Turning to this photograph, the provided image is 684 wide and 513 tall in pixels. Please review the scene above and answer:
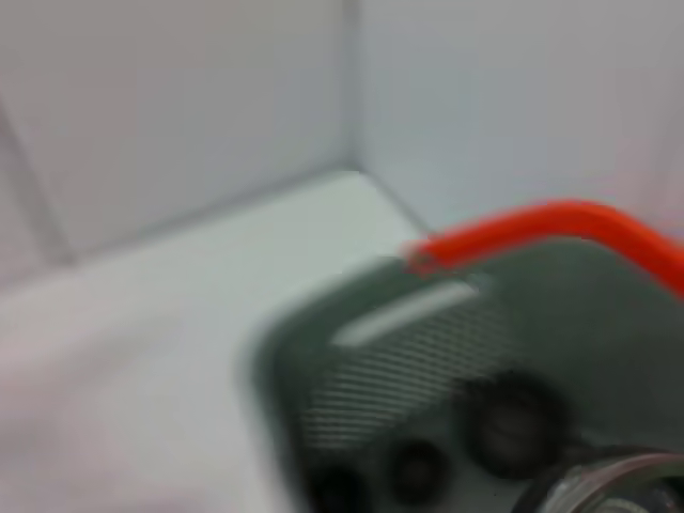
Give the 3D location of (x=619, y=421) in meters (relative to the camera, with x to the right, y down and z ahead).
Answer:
(0.200, 0.119, 0.484)

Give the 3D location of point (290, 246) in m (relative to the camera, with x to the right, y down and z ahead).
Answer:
(-0.064, -0.015, 0.698)

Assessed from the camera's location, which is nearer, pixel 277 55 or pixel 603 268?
pixel 603 268

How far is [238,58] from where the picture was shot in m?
0.64

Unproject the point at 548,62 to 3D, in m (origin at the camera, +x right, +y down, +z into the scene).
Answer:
(0.137, -0.136, 0.449)

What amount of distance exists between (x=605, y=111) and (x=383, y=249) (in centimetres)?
30.3

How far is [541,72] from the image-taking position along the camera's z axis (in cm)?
45.9

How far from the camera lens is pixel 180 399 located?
0.56 meters

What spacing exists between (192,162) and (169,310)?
0.519 feet

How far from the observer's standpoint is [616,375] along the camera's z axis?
0.47 m

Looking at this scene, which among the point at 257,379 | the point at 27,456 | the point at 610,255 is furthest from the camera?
the point at 27,456

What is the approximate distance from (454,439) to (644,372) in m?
0.14

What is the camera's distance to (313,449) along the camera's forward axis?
45.0 centimetres

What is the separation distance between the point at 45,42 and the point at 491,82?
373 millimetres

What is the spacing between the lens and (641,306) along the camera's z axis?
417 millimetres

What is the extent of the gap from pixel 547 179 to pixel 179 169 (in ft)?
1.25

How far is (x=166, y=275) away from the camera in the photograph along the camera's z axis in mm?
684

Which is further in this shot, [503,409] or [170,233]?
[170,233]

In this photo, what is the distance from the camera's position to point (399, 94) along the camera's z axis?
2.171 feet

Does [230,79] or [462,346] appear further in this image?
[230,79]

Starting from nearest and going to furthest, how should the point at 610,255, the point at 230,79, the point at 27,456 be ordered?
1. the point at 610,255
2. the point at 27,456
3. the point at 230,79

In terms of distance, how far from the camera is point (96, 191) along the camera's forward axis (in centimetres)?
65.4

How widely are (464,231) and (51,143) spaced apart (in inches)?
15.86
